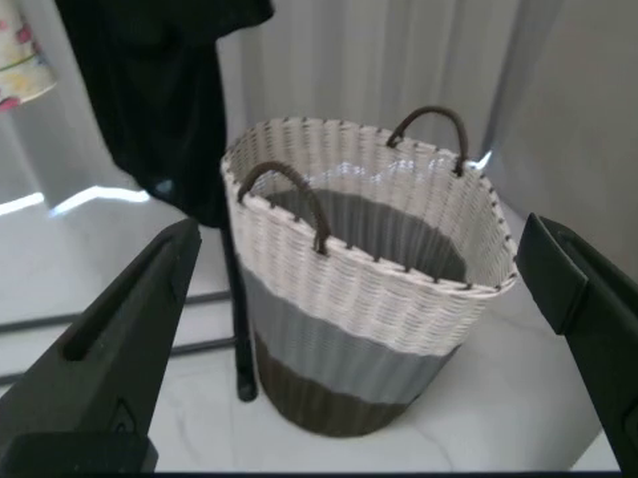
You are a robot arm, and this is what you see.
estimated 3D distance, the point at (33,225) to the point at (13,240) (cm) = 7.4
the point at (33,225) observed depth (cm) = 124.2
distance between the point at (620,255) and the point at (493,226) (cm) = 64.9
